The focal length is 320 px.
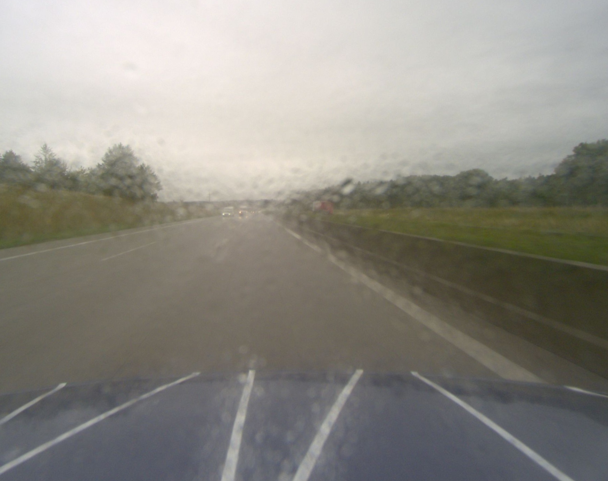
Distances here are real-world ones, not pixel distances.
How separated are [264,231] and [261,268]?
1361 centimetres

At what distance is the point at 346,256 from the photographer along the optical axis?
10.7 meters

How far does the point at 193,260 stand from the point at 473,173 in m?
62.8

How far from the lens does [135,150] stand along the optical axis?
48612 mm

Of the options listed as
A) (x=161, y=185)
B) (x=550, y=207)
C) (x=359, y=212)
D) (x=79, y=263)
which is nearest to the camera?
(x=79, y=263)

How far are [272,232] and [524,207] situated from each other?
31529 millimetres

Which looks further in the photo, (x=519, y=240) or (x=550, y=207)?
(x=550, y=207)

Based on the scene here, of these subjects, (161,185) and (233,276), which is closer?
(233,276)

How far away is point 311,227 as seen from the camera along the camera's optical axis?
687 inches

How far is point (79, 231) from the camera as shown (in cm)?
2062

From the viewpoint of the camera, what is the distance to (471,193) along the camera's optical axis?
6170cm

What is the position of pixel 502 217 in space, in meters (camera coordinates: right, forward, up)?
(21.27, 39.22, 2.79)

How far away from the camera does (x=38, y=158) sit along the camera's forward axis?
160 feet

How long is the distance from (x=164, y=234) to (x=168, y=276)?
46.8 feet

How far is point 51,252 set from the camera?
40.1 feet

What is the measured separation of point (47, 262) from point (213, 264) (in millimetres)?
6190

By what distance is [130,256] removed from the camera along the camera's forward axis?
11.0 m

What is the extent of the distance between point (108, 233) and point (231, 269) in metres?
18.6

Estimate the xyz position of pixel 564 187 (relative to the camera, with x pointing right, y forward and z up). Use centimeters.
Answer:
(2973, 4249, 645)

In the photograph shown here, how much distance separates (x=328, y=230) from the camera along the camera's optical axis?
45.0 ft

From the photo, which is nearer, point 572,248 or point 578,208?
point 572,248

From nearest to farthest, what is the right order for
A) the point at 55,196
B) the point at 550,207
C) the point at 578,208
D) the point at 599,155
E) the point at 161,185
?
1. the point at 55,196
2. the point at 578,208
3. the point at 550,207
4. the point at 599,155
5. the point at 161,185

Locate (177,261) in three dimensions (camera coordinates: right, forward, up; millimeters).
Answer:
(-4225, 9900, -691)
